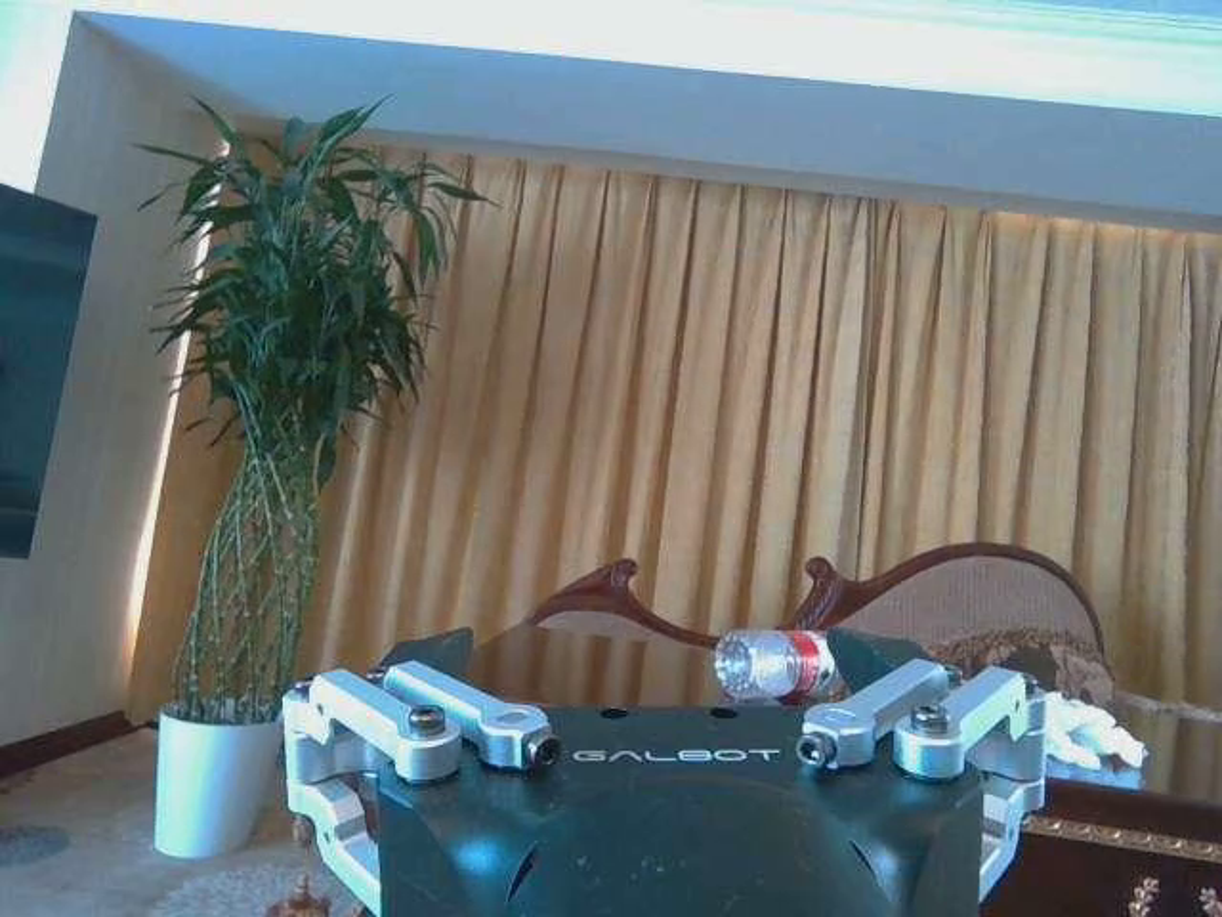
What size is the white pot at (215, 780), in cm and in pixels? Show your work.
Real span: about 33.1 cm
Edges: (208, 854), (221, 726)
Apparent span = sqrt((221 - 208)^2 + (854 - 726)^2) = 129 px
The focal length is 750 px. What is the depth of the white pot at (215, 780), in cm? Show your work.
Distance from the camera = focal length * real span / apparent span = 750 * 33.1 / 129 = 192.4 cm
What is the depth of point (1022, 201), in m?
2.69
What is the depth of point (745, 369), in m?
2.75
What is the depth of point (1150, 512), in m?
2.67
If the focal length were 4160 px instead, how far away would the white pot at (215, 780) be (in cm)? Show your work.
Distance from the camera = focal length * real span / apparent span = 4160 * 33.1 / 129 = 1067.4 cm
